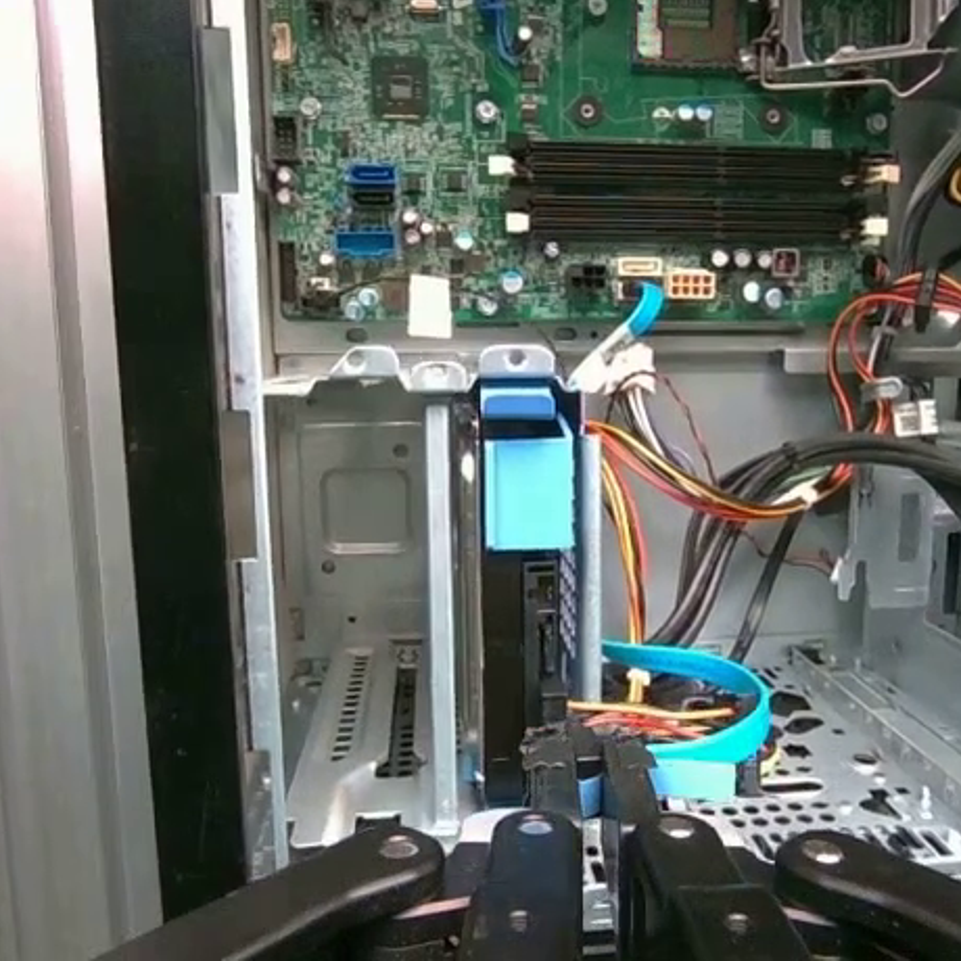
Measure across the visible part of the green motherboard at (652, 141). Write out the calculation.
Actual size ≈ 24.9 cm
Opposite edges: (270, 141), (886, 141)
Size in the image = 886 - 270 = 616 px
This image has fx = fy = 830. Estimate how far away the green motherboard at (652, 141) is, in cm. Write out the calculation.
Depth = focal length * actual size / size in the image = 830 * 24.9 / 616 = 33.6 cm
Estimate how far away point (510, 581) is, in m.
0.206
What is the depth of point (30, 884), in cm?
36.3
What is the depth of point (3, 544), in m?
0.343
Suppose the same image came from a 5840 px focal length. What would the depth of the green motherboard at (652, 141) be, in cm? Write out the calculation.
Depth = focal length * actual size / size in the image = 5840 * 24.9 / 616 = 236.1 cm
